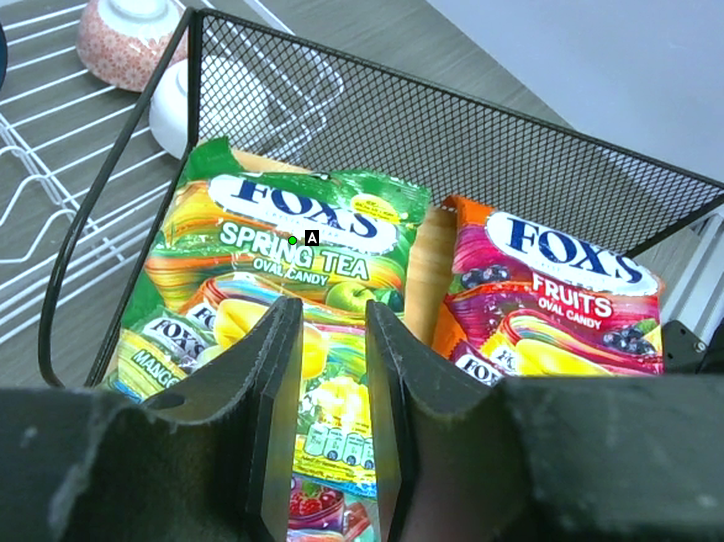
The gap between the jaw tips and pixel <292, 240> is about 88 millimeters.
